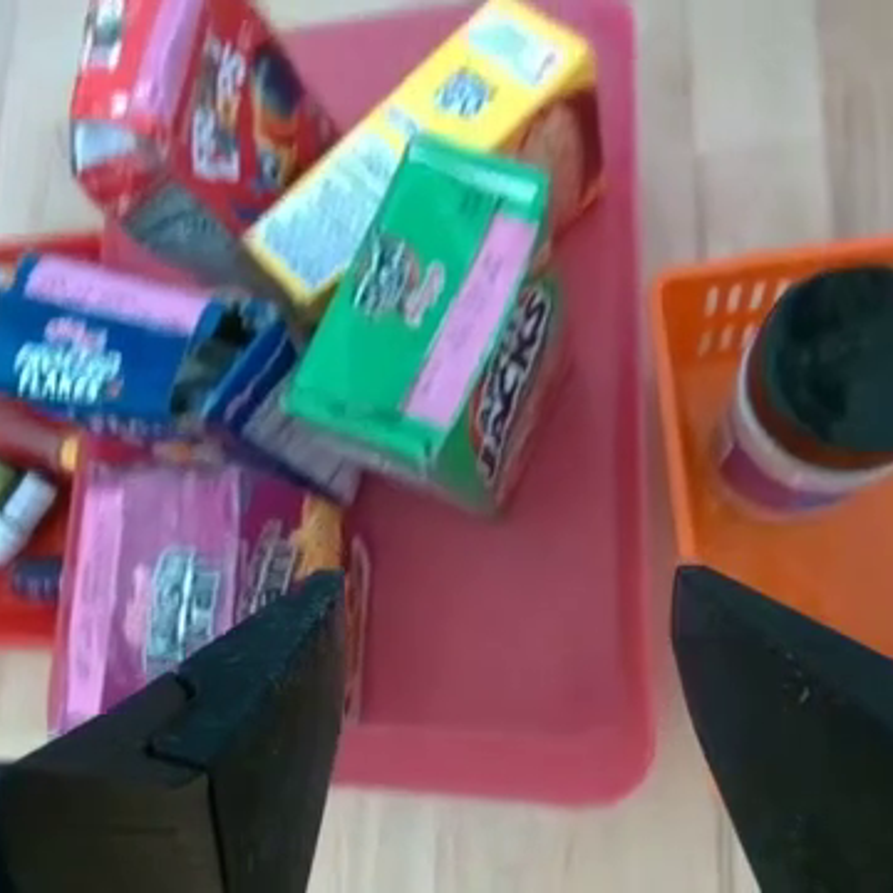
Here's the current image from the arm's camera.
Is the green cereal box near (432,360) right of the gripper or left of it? left
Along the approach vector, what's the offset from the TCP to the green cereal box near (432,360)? 3.4 in
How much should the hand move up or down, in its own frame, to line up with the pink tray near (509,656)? down 4.3 in
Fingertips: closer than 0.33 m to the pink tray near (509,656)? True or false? true
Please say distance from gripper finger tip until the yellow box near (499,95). 7.4 in
